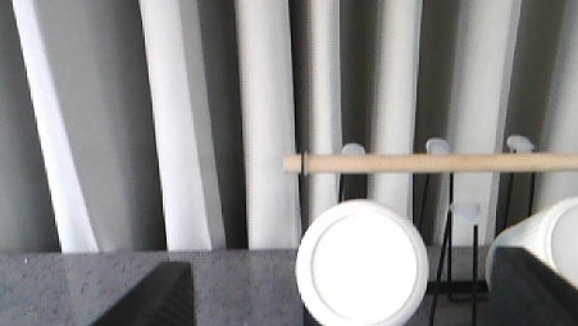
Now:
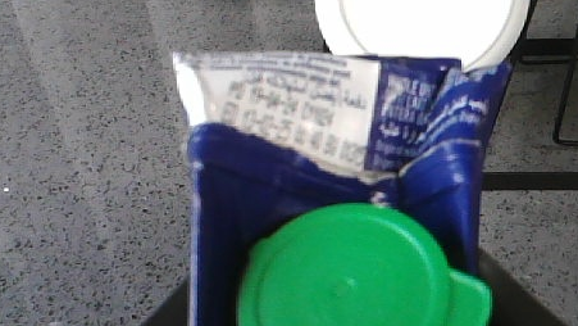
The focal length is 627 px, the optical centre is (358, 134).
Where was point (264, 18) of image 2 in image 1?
[259, 266]
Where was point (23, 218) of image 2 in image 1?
out of view
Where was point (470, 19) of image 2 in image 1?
[392, 286]
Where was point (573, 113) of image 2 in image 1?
out of view
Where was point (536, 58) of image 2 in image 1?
[464, 295]
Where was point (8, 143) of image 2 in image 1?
out of view
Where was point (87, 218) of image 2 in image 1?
out of view
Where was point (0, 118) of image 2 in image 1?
out of view
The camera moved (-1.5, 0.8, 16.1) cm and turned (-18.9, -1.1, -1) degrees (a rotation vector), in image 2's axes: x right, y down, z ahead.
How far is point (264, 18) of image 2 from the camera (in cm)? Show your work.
In image 1: (259, 266)
Lens distortion: small
Corrected for the turn = (259, 266) rotated by (18.9, 1.1, 1) degrees = (272, 55)
Disparity in y = 55 - 18 = 37 px
Pixels from centre = 55 - 134 = -79 px
Depth = (focal length * move down - pixels from centre * move ahead) / disparity = (627 * 0.8 - (-79) * 16.1) / 37 = (501.6 - (-1271.9)) / 37 = 1773.5 / 37 = 47.9 cm
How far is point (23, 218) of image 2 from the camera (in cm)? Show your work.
In image 1: out of view, so can't triangulate
Depth by eye: about 33.8 cm
